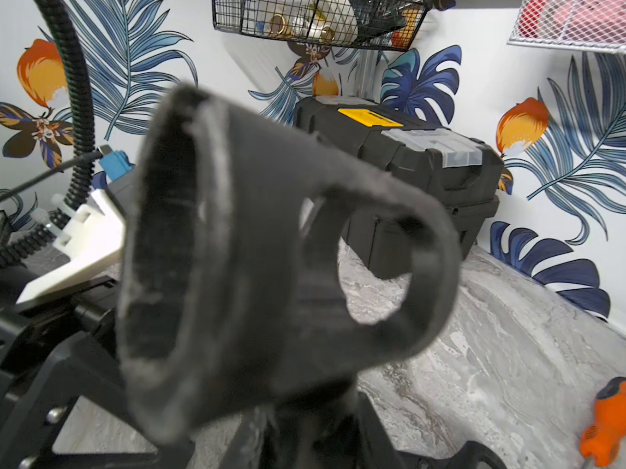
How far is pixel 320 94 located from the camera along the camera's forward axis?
29.59 inches

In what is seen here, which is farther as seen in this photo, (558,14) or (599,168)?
(599,168)

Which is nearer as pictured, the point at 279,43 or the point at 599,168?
the point at 599,168

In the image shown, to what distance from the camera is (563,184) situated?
48.3cm

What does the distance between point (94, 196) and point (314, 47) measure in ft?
2.189

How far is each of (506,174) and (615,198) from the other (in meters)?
0.154

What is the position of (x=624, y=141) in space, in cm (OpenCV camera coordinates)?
(41.7, -11.6, 41.4)

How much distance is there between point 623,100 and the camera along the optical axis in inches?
16.03

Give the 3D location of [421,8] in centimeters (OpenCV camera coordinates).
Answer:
(21.1, -40.8, 60.0)

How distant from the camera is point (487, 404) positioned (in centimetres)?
32.1

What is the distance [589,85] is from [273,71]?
54.2cm

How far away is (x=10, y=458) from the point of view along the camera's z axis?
127 mm

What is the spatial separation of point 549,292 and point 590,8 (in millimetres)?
359

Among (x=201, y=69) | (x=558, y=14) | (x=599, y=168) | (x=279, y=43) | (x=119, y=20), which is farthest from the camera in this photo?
(x=279, y=43)

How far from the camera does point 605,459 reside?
274 millimetres

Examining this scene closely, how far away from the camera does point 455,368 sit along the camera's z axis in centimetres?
35.4

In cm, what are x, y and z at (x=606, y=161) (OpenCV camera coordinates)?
(41.1, -9.5, 43.3)

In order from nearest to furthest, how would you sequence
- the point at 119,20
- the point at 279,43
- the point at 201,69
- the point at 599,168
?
the point at 599,168 < the point at 119,20 < the point at 201,69 < the point at 279,43

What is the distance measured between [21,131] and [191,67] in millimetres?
287

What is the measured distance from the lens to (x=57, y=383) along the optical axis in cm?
13.3

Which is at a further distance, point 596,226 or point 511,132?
point 511,132

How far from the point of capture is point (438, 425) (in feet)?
0.980

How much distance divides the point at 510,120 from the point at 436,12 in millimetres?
255
